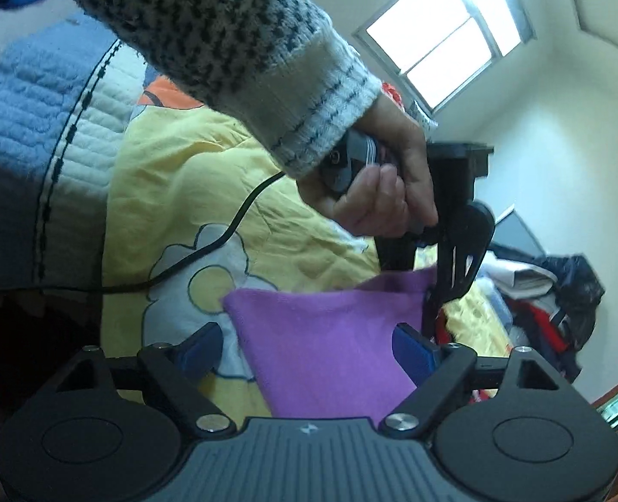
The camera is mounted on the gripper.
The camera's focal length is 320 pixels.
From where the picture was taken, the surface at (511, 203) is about 95.2 inches away.
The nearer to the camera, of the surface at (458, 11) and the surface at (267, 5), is the surface at (267, 5).
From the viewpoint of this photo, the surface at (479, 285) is 32.0 inches away.
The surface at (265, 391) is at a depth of 5.7 inches.
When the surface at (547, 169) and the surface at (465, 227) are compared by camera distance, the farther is the surface at (547, 169).
